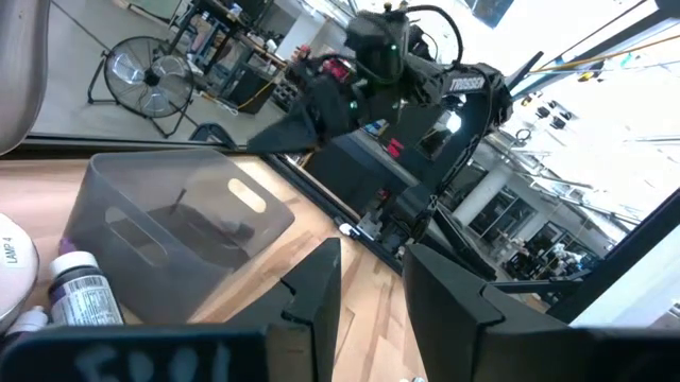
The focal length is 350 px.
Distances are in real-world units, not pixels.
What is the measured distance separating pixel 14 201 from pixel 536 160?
4.279 metres

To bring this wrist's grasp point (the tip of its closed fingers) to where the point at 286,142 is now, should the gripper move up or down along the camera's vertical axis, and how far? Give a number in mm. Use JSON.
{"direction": "up", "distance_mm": 75}

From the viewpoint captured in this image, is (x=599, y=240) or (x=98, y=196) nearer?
(x=98, y=196)

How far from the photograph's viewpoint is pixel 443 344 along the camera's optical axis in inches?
2.96

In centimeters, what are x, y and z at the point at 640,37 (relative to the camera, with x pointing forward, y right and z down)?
(225.3, 196.5, -104.1)

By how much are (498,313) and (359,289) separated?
511mm

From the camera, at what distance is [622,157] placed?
344.3cm

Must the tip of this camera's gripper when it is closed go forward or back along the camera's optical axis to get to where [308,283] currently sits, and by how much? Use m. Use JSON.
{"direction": "back", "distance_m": 0.036}

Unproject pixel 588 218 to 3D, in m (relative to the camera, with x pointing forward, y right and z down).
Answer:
(3.641, 2.619, 0.248)

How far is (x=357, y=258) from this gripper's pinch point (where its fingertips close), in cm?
54.8

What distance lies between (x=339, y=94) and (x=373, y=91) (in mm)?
41

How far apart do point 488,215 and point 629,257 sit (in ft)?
10.872

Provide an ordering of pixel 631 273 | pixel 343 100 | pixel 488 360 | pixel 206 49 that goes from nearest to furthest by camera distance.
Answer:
pixel 488 360 < pixel 343 100 < pixel 631 273 < pixel 206 49

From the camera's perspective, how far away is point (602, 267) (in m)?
0.664

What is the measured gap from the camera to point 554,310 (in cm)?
68.1

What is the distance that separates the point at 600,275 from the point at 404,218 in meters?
0.393

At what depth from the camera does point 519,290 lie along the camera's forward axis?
28.48 inches

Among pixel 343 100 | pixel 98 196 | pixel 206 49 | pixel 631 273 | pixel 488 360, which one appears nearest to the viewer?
pixel 488 360

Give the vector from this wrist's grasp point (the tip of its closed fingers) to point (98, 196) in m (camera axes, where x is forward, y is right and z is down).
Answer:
(0.145, -0.193, -0.018)

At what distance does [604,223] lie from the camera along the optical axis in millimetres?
3583

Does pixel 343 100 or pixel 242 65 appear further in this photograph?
pixel 242 65

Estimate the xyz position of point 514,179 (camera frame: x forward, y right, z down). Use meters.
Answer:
(3.861, 1.936, -0.169)

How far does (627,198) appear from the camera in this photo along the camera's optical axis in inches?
138.37

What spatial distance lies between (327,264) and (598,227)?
4455 mm

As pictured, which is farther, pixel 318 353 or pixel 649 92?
pixel 649 92

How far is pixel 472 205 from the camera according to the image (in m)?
3.873

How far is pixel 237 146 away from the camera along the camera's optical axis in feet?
2.237
